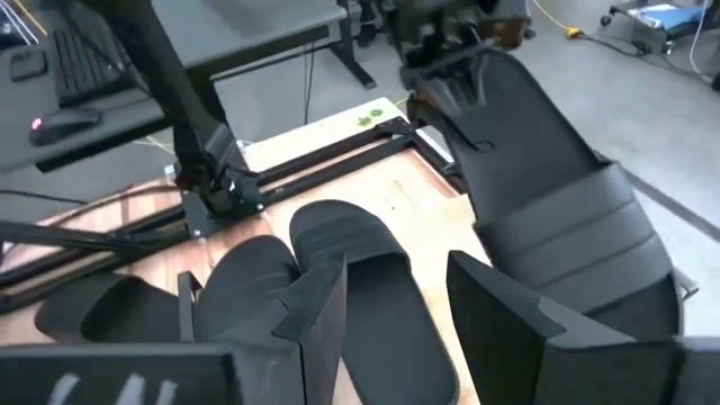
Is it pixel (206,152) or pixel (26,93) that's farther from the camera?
Pixel (26,93).

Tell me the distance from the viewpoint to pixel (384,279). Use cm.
32.3 centimetres.

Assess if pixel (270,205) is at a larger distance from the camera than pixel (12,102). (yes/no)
No.

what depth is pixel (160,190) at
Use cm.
67.3 centimetres.

